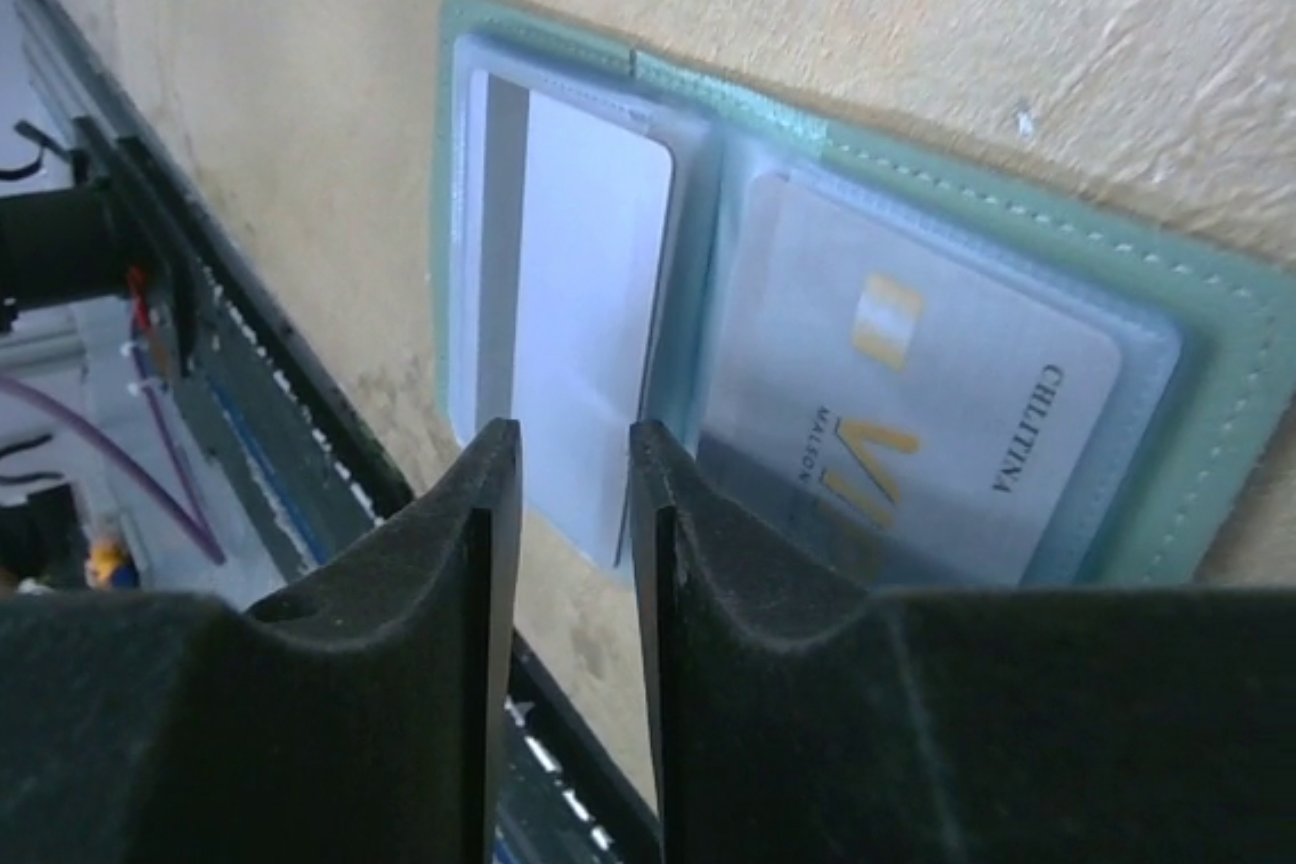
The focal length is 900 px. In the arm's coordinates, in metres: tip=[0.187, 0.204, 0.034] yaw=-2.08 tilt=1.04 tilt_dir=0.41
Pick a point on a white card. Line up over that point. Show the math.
White card: at (580, 315)
Spot straight below the gripper: (680, 401)
Gap right in the image ~ -0.013 m
Gap up in the image ~ 0.016 m
Image right, in the arm's axes = (cos(yaw), sin(yaw)) = (cos(-2.08), sin(-2.08)) = (-0.487, -0.873)
Image up, in the arm's axes = (-sin(yaw), cos(yaw)) = (0.873, -0.487)
Move = gap right * image right + gap up * image up = -0.013 * (-0.487, -0.873) + 0.016 * (0.873, -0.487) = (0.020, 0.004) m
New position = tip + move = (0.187, 0.204) + (0.020, 0.004) = (0.207, 0.208) m
Distance to move = sqrt(0.020**2 + 0.004**2) = 0.02040 m
Lined up before moving (within 0.02 m)? 0.02040 >= 0.02, so no
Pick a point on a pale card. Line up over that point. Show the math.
Pale card: at (906, 397)
Spot straight below the gripper: (680, 401)
Gap right in the image ~ 0.049 m
Gap up in the image ~ 0.018 m
Image right, in the arm's axes = (cos(yaw), sin(yaw)) = (cos(-2.08), sin(-2.08)) = (-0.487, -0.873)
Image up, in the arm's axes = (-sin(yaw), cos(yaw)) = (0.873, -0.487)
Move = gap right * image right + gap up * image up = 0.049 * (-0.487, -0.873) + 0.018 * (0.873, -0.487) = (-0.008, -0.052) m
New position = tip + move = (0.187, 0.204) + (-0.008, -0.052) = (0.179, 0.152) m
Distance to move = sqrt((-0.008)**2 + (-0.052)**2) = 0.053 m
Lined up before moving (within 0.02 m)? 0.053 >= 0.02, so no
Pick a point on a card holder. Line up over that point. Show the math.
Card holder: at (1228, 397)
Spot straight below the gripper: (680, 401)
Gap right in the image ~ 0.082 m
Gap up in the image ~ 0.029 m
Image right, in the arm's axes = (cos(yaw), sin(yaw)) = (cos(-2.08), sin(-2.08)) = (-0.487, -0.873)
Image up, in the arm's axes = (-sin(yaw), cos(yaw)) = (0.873, -0.487)
Move = gap right * image right + gap up * image up = 0.082 * (-0.487, -0.873) + 0.029 * (0.873, -0.487) = (-0.015, -0.086) m
New position = tip + move = (0.187, 0.204) + (-0.015, -0.086) = (0.172, 0.118) m
Distance to move = sqrt((-0.015)**2 + (-0.086)**2) = 0.087 m
Lined up before moving (within 0.02 m)? 0.087 >= 0.02, so no
